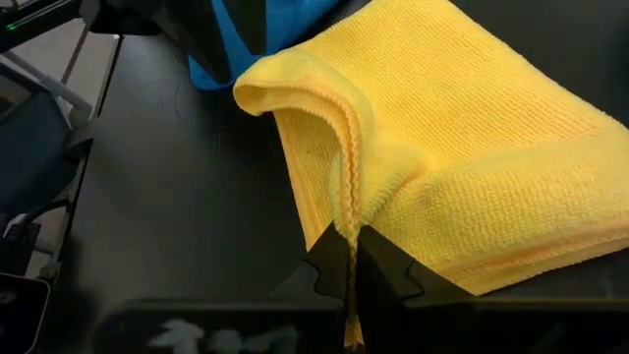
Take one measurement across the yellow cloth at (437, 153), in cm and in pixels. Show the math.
Real span ~ 13.9 cm
Endpoints: (302, 220), (566, 90)
Span in pixels = sqrt((566 - 302)**2 + (220 - 90)**2) = 294 px
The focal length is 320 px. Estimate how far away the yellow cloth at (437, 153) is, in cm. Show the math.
Depth = focal length * real span / span in pixels = 320 * 13.9 / 294 = 15.1 cm
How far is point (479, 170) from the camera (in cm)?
13.4
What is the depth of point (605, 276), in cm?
12.3
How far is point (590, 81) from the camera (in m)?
0.163
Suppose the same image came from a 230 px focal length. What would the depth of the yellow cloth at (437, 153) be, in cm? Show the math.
Depth = focal length * real span / span in pixels = 230 * 13.9 / 294 = 10.9 cm
